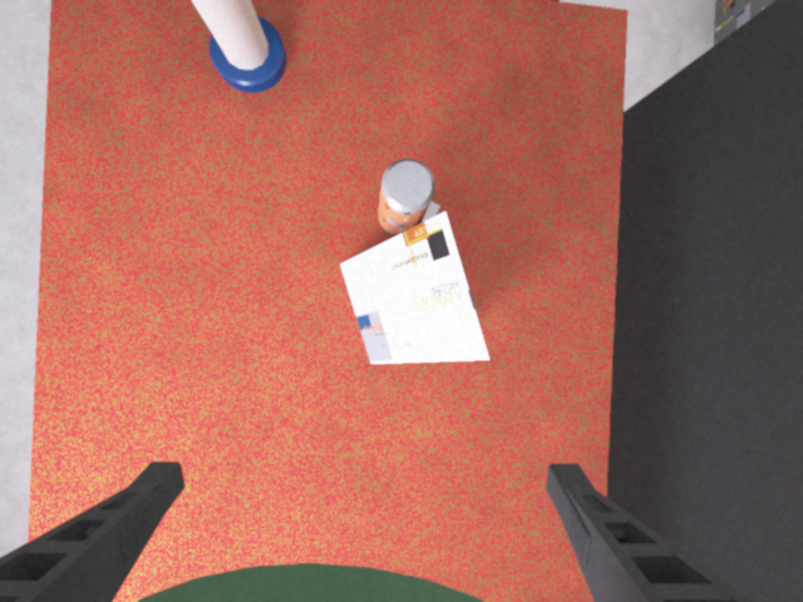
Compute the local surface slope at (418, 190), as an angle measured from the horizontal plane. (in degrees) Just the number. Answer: 0
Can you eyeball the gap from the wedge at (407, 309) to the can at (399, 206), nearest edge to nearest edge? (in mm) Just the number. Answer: 14
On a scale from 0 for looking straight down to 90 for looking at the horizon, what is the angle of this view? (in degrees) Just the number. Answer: 5
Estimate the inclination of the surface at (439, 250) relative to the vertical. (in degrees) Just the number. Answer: 33
